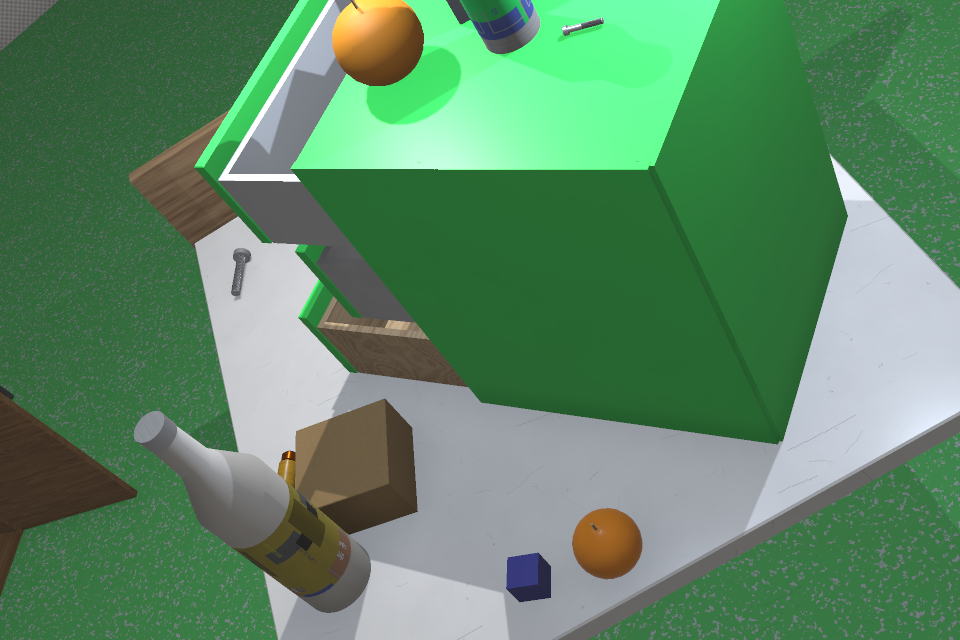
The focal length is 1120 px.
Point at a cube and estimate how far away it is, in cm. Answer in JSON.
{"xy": [528, 577], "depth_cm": 99.3}
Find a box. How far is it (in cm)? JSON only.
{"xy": [358, 467], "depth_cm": 111.2}
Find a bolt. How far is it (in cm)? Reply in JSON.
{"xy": [239, 269], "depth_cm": 146.4}
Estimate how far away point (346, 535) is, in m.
1.09
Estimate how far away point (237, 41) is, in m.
3.30
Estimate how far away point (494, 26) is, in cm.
85.8
